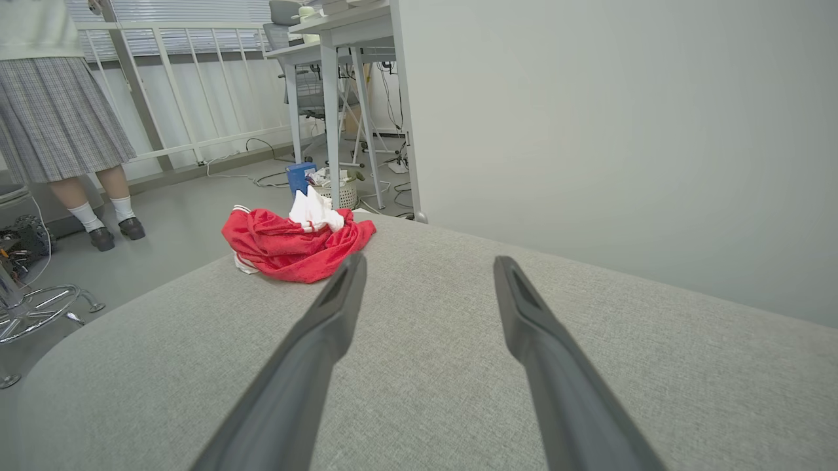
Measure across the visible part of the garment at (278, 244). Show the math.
Actual span ≈ 17.0 cm
Endpoints: (229, 243), (363, 246)
Apparent span = √((363 - 229)² + (246 - 243)²) = 134 px
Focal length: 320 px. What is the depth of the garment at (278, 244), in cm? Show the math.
Depth = focal length · actual span / apparent span = 320 · 17.0 / 134 = 40.6 cm
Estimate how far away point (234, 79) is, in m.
2.755
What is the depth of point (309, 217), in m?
0.461
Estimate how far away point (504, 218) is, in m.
0.687
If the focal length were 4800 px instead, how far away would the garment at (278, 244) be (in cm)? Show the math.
Depth = focal length · actual span / apparent span = 4800 · 17.0 / 134 = 609.0 cm
